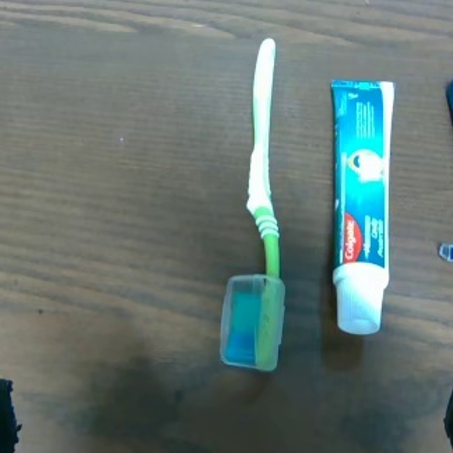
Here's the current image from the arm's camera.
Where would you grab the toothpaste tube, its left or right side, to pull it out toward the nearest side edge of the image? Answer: right
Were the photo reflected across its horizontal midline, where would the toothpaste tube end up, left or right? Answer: right
